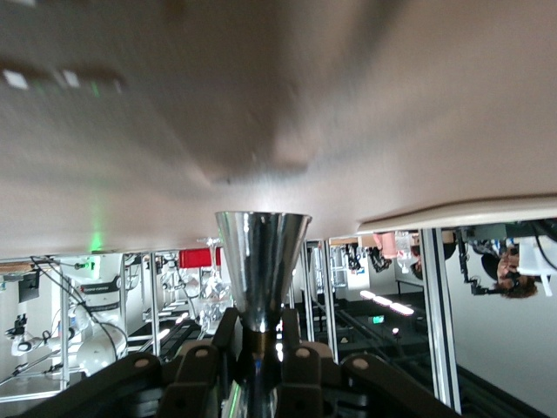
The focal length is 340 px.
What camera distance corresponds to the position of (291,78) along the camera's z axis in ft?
0.199

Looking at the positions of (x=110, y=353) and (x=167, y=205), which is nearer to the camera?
(x=167, y=205)

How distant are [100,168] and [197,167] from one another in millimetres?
31

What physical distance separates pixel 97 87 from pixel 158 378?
0.303ft

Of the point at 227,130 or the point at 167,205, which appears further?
the point at 167,205

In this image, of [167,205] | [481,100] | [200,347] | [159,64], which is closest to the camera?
[159,64]

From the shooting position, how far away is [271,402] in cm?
12.9

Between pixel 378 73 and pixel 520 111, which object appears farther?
pixel 520 111

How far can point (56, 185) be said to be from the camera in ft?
0.424

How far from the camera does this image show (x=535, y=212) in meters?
0.329

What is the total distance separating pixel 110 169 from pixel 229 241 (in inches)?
1.90

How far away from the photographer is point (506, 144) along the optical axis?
11.7 centimetres

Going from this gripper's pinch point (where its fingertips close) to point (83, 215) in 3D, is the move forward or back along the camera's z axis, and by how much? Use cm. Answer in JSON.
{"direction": "forward", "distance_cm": 5.5}

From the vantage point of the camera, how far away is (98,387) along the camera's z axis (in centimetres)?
9.8

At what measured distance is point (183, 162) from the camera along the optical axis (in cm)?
11.0

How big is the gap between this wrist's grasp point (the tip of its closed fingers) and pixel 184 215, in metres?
0.139

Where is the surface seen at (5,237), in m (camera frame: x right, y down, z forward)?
(-0.277, 0.025, 0.337)

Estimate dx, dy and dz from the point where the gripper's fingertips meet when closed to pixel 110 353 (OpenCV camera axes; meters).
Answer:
(-0.572, 0.415, 0.974)

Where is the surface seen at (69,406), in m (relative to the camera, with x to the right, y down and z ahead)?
(-0.057, 0.052, 0.090)

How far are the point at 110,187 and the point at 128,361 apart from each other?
0.070m

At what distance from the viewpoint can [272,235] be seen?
0.123m

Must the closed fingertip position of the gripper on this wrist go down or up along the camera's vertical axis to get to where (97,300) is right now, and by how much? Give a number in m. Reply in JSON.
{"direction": "down", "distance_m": 0.243}

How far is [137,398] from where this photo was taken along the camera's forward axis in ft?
0.347

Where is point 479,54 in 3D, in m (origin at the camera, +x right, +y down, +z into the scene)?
(0.033, -0.027, 0.056)

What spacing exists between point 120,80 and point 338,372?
10.6cm

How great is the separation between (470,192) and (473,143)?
0.490ft

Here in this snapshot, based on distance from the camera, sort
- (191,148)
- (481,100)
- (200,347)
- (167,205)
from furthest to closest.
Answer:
(167,205), (200,347), (191,148), (481,100)
